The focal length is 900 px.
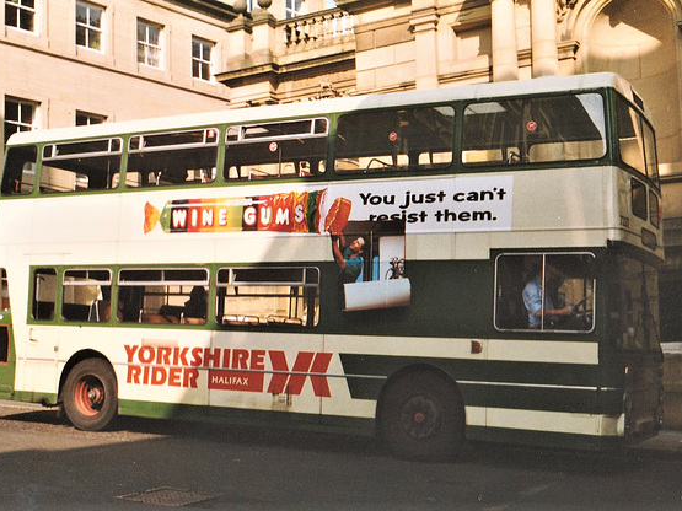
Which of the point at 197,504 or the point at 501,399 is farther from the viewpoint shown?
the point at 501,399

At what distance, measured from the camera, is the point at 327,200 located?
36.3ft

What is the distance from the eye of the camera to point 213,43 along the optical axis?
35.0 m

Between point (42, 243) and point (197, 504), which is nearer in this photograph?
point (197, 504)

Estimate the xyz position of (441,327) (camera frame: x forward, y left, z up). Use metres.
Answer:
(10.38, -1.16, -0.83)

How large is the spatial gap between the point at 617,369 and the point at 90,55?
24.5 meters

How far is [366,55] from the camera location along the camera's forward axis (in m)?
19.8

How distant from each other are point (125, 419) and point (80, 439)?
2414 millimetres

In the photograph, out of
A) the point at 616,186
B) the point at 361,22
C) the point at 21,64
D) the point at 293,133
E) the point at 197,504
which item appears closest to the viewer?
the point at 197,504

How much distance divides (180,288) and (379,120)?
3506mm

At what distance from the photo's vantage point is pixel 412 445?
10.5 m

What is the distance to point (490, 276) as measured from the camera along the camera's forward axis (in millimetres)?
10189

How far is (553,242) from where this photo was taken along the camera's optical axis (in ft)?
32.4

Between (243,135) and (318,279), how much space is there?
2220mm

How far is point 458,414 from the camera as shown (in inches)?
404

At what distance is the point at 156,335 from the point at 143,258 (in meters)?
1.07

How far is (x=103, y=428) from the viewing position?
12.6 m

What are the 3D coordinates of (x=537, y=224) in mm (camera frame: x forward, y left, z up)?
(9970, -2165, 345)

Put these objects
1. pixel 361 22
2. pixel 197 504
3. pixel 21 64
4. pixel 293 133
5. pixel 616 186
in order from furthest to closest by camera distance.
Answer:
pixel 21 64 > pixel 361 22 > pixel 293 133 > pixel 616 186 > pixel 197 504

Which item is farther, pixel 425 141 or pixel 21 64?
pixel 21 64

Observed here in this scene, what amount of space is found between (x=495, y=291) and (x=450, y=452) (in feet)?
6.26

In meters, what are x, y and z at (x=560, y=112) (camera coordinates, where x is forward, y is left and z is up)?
(10.04, -2.44, 1.59)

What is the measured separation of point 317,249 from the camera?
11130mm
